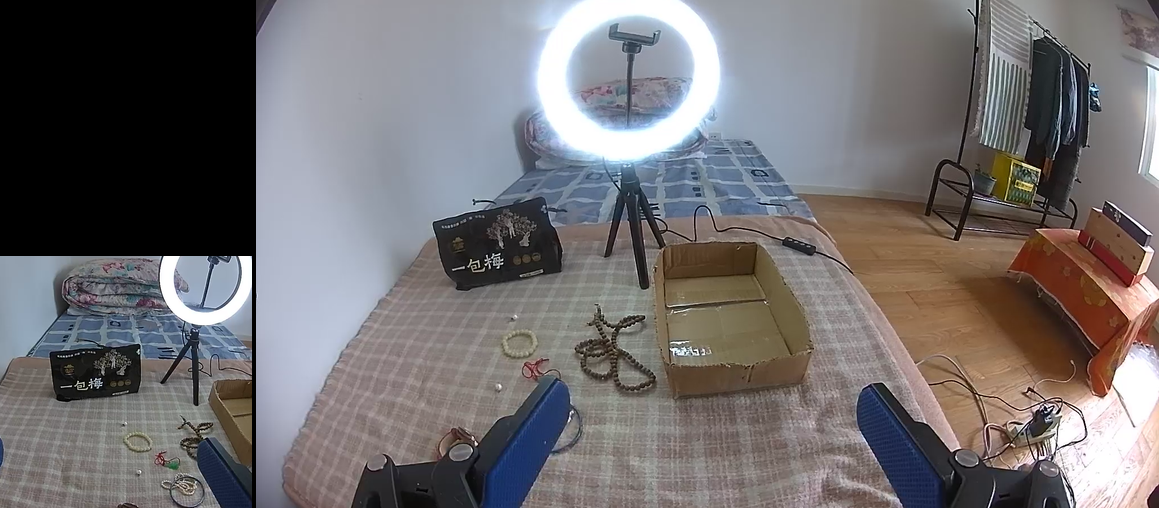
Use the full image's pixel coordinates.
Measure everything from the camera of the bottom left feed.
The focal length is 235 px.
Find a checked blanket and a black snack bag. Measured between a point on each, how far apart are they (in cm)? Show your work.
Checked blanket: at (40, 473), depth ≈ 42.3 cm
Black snack bag: at (96, 376), depth ≈ 61.5 cm
Gap across the image ≈ 21.8 cm
Depth gap = 61.5 - 42.3 = 19.2 cm
Straight-line distance = √(gap across the image² + depth gap²) = √(21.8² + 19.2²) = 29.0 cm
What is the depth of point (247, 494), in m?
0.061
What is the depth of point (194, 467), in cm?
41.8
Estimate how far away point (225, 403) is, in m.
0.582
